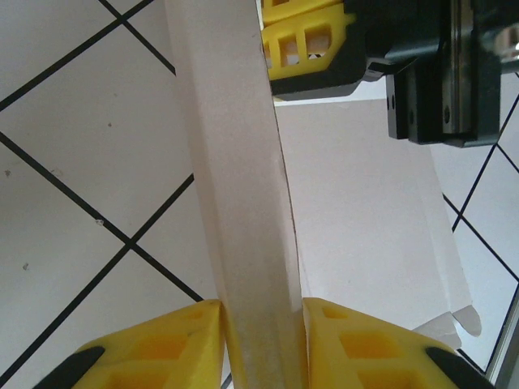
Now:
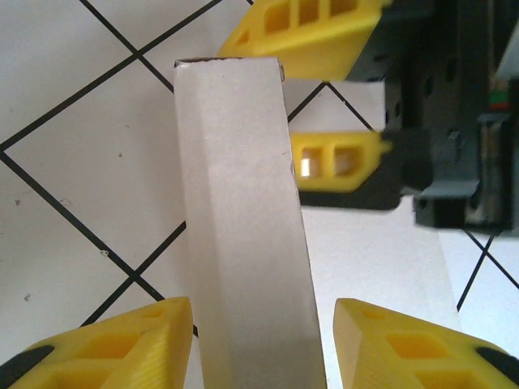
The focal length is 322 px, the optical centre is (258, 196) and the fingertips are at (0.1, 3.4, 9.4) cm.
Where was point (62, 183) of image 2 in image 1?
[51, 153]
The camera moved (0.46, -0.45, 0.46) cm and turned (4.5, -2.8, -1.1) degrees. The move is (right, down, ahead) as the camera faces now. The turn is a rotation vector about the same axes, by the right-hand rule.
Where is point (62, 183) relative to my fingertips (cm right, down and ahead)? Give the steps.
Same point in image 1: (51, 153)
Lens distortion: small
With the camera's turn undone = (51, 153) rotated by (-4.5, 2.8, 1.1) degrees = (75, 176)
Parallax in x = 75 − 62 = 13 px
Pixels from centre = 75 − 258 = -183 px
Depth = (focal length × move right − pixels from centre × move ahead) / parallax = (322 × 0.46 − (-183) × 0.46) / 13 = (148.12 − (-84.18)) / 13 = 232.3 / 13 = 17.9 cm
Right of the camera ≈ -11.1 cm
Down from the camera ≈ -0.7 cm
Offset = (right, down, depth) − fingertips = (-11.1, -0.7, 17.9) − (0.1, 3.4, 9.4) = (-11.2, -4.1, 8.5) cm
If I closed now, would that point be between the fingertips? no
